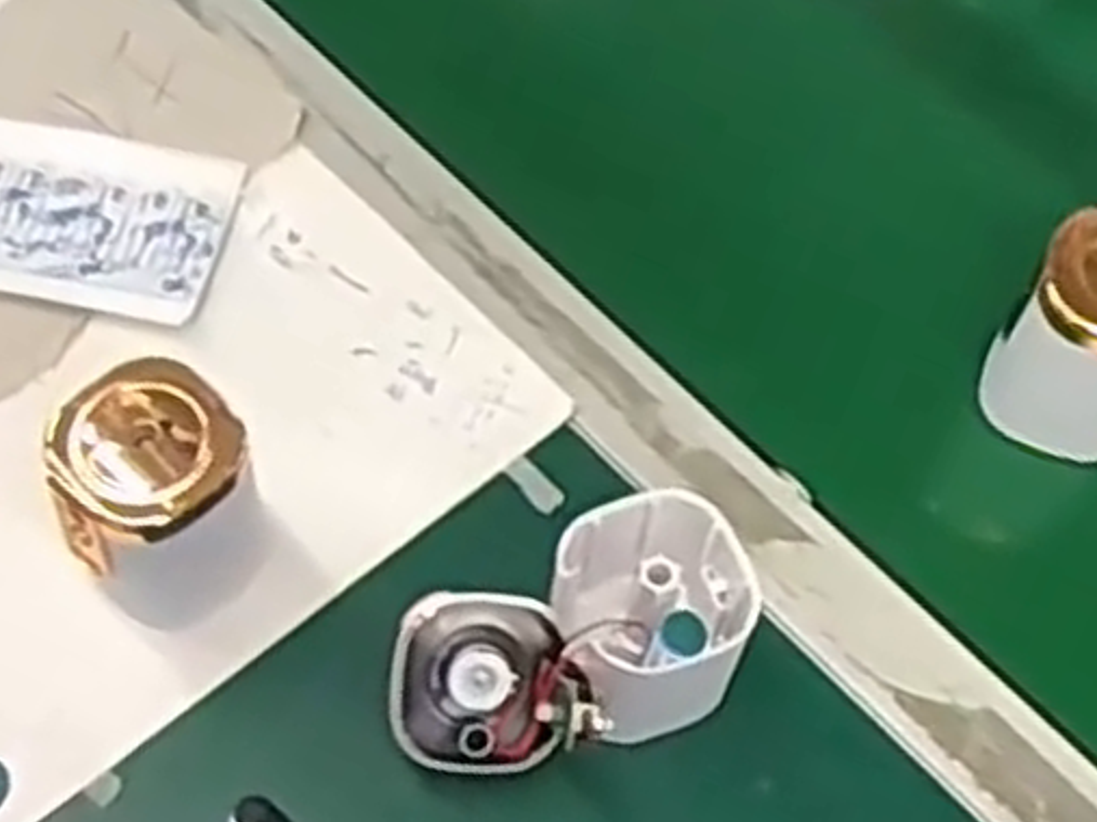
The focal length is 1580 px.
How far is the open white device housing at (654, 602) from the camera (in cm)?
48.9
